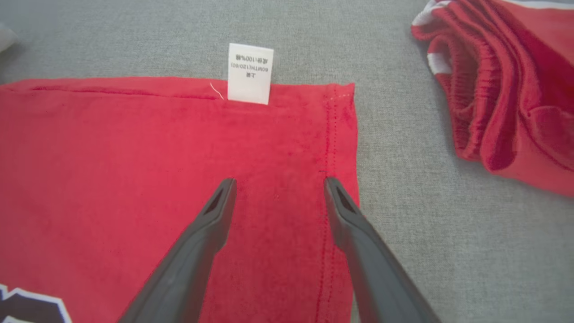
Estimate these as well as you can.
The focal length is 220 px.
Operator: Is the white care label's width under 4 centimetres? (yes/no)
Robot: Yes.
